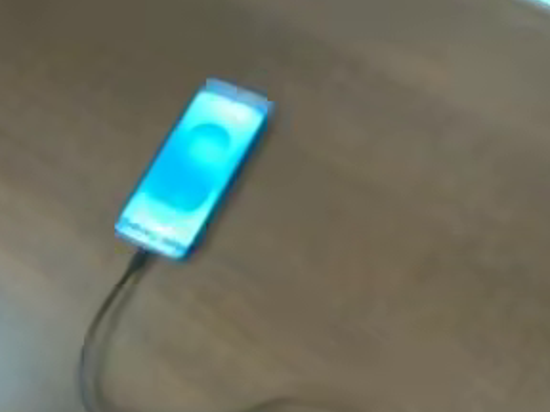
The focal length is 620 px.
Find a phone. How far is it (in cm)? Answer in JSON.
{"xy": [207, 145], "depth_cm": 56.0}
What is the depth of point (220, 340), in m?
0.508
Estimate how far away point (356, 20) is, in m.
0.604
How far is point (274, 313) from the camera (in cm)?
51.2
